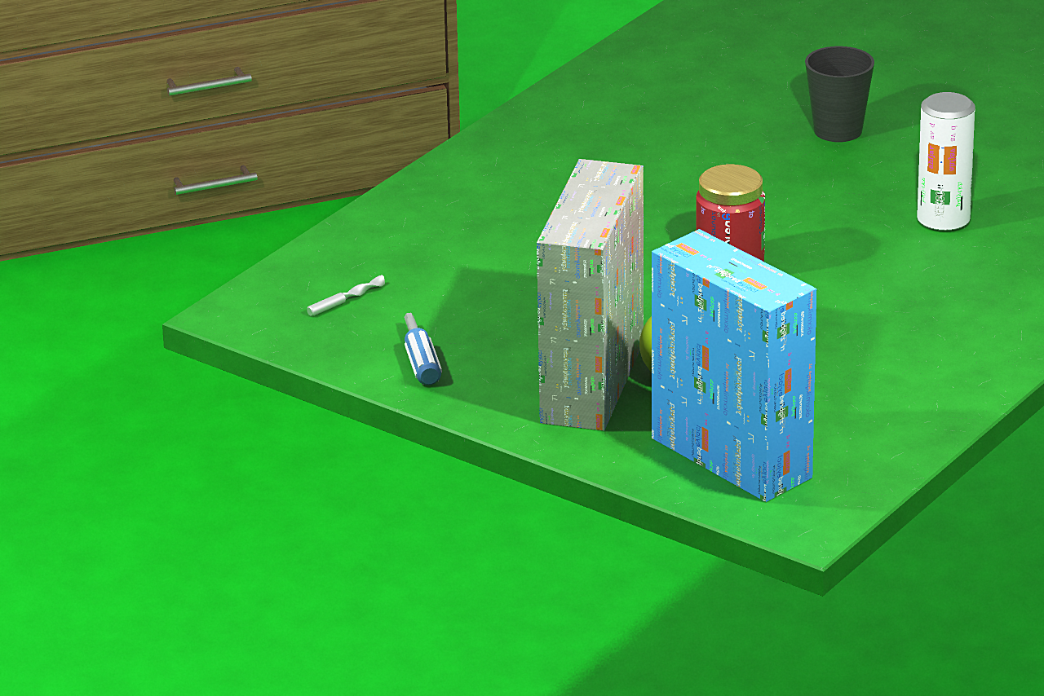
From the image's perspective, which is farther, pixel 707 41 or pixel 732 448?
pixel 707 41

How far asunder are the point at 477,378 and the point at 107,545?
1.18 metres

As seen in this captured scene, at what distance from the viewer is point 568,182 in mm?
3850

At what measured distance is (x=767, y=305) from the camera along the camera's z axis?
3.64m

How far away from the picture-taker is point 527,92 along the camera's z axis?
4.43 metres

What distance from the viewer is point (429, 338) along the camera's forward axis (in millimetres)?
3958

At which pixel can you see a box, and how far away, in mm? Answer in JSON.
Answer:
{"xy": [733, 363], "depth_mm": 3695}

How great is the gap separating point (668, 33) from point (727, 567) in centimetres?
72.5

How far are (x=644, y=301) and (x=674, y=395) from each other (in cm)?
28.3

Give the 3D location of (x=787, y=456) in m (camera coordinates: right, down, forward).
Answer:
(0.238, 0.098, 3.728)

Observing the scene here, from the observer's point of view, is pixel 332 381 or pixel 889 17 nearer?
pixel 332 381

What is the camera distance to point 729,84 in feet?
14.56

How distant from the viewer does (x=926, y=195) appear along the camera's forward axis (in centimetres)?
413.7

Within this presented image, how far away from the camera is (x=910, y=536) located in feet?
16.36

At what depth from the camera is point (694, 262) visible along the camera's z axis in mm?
3707

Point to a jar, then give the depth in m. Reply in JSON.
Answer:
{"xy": [732, 207], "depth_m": 4.033}

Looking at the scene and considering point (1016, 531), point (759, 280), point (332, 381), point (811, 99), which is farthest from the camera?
point (1016, 531)

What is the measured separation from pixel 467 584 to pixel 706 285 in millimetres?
1295

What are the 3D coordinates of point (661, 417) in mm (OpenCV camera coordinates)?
(128, 64, 3805)
